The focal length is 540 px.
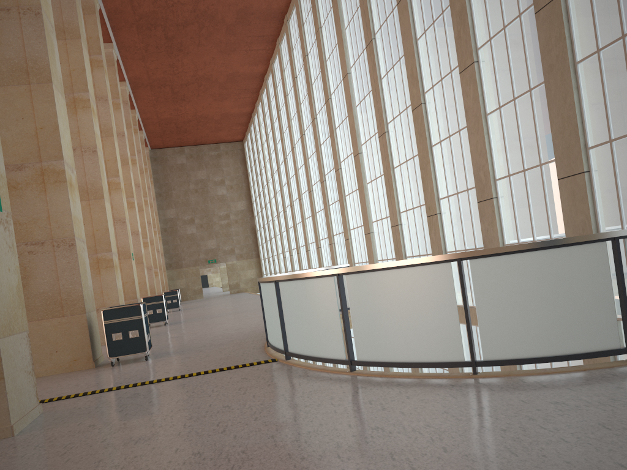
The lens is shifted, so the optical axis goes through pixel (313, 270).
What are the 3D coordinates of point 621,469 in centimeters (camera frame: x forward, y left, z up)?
(414, -235, -152)

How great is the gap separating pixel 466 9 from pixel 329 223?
55.5ft

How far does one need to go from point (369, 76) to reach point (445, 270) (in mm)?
15654

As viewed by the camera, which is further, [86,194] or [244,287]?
[244,287]

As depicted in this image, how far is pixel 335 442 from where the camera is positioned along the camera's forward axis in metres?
5.69

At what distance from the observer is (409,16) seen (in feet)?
55.7

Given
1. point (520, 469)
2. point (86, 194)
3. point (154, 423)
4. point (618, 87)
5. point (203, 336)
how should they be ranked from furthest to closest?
1. point (86, 194)
2. point (203, 336)
3. point (618, 87)
4. point (154, 423)
5. point (520, 469)

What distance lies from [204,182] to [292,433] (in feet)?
191

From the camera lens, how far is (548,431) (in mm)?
5147

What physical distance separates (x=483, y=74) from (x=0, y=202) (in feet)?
37.1

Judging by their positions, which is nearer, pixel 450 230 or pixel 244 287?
pixel 450 230

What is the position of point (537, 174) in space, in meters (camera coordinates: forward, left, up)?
(12.23, -5.05, 2.18)

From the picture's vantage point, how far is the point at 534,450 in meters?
4.73

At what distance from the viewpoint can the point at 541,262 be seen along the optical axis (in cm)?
730

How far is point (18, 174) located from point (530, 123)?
12.8 metres

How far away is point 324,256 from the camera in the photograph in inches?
1295

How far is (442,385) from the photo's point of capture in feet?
24.3

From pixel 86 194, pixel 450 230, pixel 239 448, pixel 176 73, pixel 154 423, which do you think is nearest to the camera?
pixel 239 448

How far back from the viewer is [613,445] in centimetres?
461

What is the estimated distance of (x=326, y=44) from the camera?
86.9 ft

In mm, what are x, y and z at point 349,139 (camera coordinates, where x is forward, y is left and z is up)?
(24914, -1647, 6039)

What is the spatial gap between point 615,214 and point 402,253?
1037 cm

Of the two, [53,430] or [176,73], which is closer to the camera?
[53,430]
